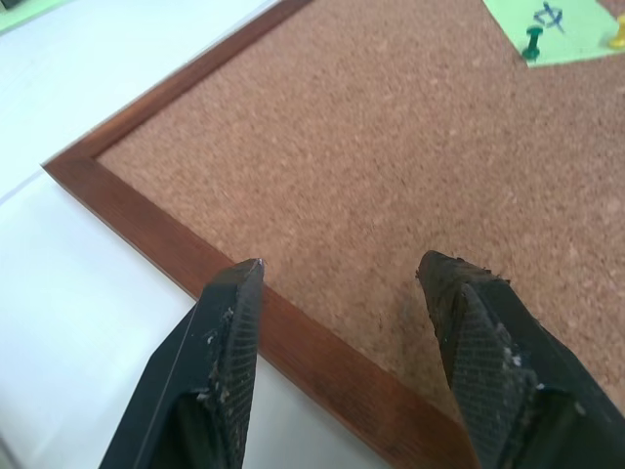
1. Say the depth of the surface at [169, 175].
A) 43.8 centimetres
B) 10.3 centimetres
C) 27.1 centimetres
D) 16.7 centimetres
D
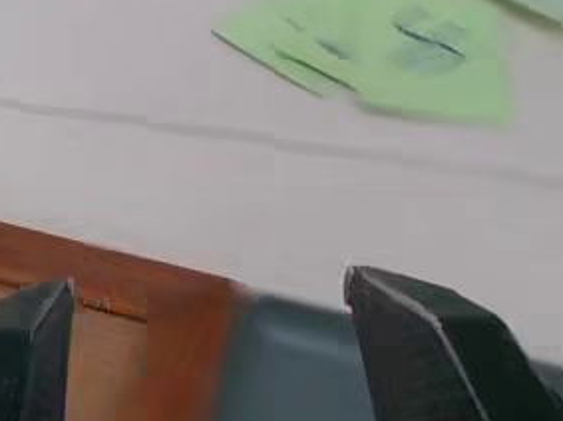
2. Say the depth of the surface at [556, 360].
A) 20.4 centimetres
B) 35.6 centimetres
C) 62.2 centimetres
A
